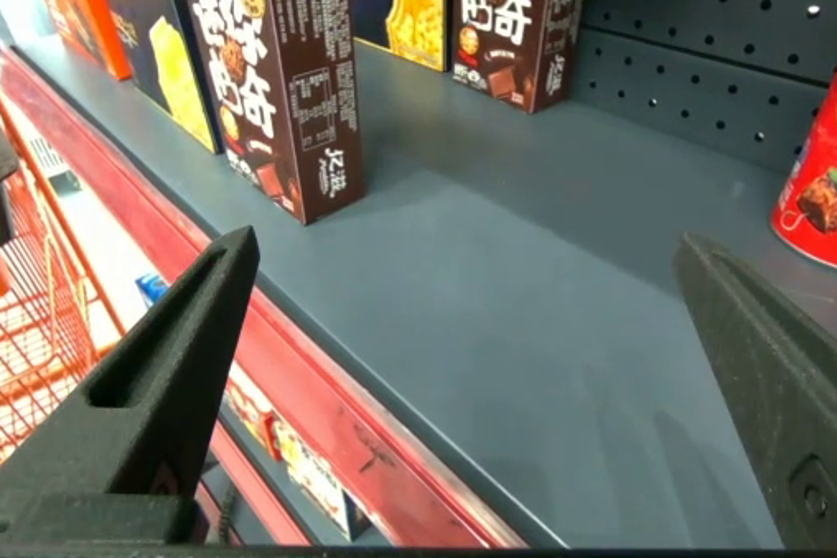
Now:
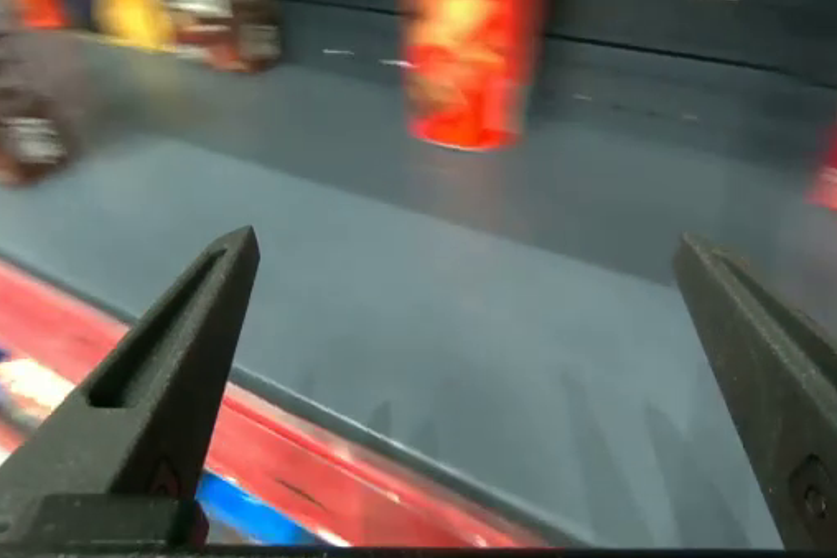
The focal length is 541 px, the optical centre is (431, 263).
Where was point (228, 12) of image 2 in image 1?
[519, 38]
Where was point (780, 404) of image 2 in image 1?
on the gripper
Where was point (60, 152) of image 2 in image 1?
[341, 185]
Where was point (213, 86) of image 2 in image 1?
[493, 120]
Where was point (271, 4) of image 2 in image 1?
[569, 32]
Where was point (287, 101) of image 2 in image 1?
[583, 153]
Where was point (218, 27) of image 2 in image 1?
[506, 53]
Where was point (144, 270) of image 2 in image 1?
[458, 374]
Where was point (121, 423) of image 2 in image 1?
on the gripper
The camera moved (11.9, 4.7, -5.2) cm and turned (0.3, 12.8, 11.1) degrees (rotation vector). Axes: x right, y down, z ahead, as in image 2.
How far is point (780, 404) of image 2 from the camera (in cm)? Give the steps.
In image 1: it moves with the camera, so can't triangulate
Depth by eye ~ 8.6 cm
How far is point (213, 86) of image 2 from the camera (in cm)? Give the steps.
In image 1: (493, 120)
Lens distortion: small
Without the rotation = (493, 120) rotated by (-0.3, -12.8, -11.1) degrees = (344, 125)
Disparity in x = 344 - 213 = 131 px
Pixels from centre = 344 - 431 = -87 px
Depth = (focal length * move right - pixels from centre * move ahead) / disparity = (541 * 11.9 - (-87) * (-5.2)) / 131 = (6437.9 - 452.4) / 131 = 5985.5 / 131 = 45.7 cm
